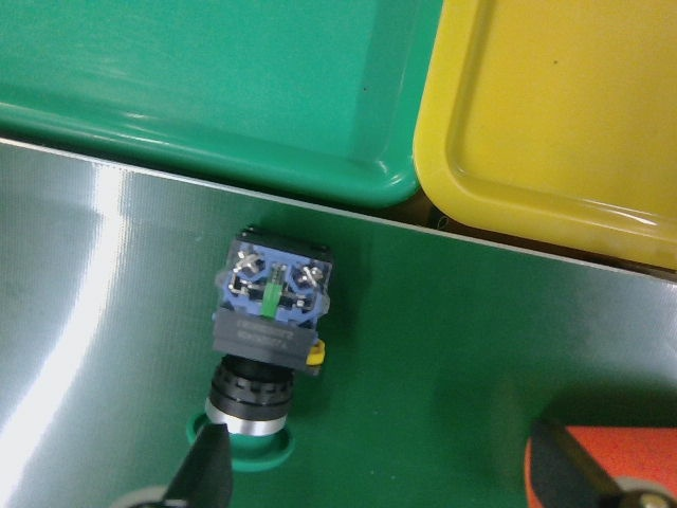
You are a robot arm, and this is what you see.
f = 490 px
Please report the distance between the lens and pixel (20,410). Answer in millimeters. Roughly is fine.
=> 191
Quick one: pixel (597,95) or the green button @ (270,312), which is farther out from the camera?
=> pixel (597,95)
What is the direct line distance between the green button @ (270,312) and pixel (20,410) in millimeters? Roughly is fine.
=> 113
From the camera, how far is pixel (65,468) in millimeters? Roughly is fine.
=> 194
Where along the depth axis is pixel (530,195), counting from the camera in millimeters? Roughly is fine.
=> 243
Pixel (490,248) closer than pixel (263,120)? Return a boolean.
=> True
For the log: distance between pixel (65,468) and pixel (499,431) in millimeters? Roughly is fine.
=> 173
Could you estimate how far pixel (499,431) is from the camera in millimeters? Roughly is fine.
=> 196
